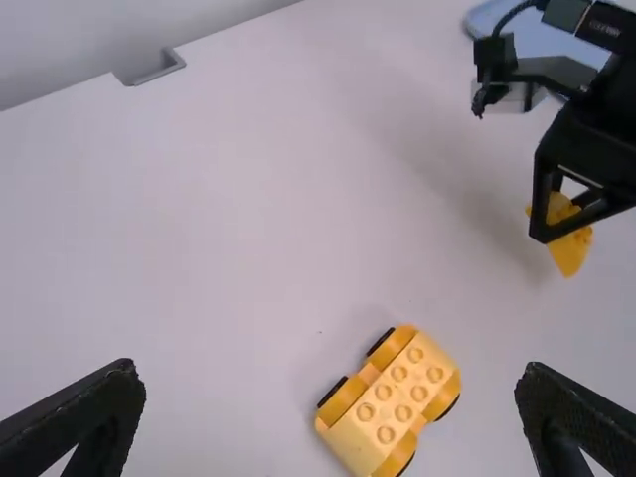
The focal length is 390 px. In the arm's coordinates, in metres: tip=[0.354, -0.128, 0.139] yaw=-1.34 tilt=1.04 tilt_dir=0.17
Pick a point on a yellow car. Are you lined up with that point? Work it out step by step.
Yellow car: at (372, 416)
Spot straight below the gripper: (297, 448)
Error right in the picture ~ 0.039 m
Error up in the picture ~ 0.013 m
Picture right, in the arm's axes = (cos(yaw), sin(yaw)) = (cos(-1.34), sin(-1.34)) = (0.229, -0.973)
Picture up, in the arm's axes = (-sin(yaw), cos(yaw)) = (0.973, 0.229)
Move = error right * picture right + error up * picture up = 0.039 * (0.229, -0.973) + 0.013 * (0.973, 0.229) = (0.022, -0.035) m
New position = tip + move = (0.354, -0.128) + (0.022, -0.035) = (0.376, -0.163) m
Length of the move = sqrt(0.022**2 + (-0.035)**2) = 0.041 m
Lined up (within 0.02 m)? 0.041 >= 0.02, so no
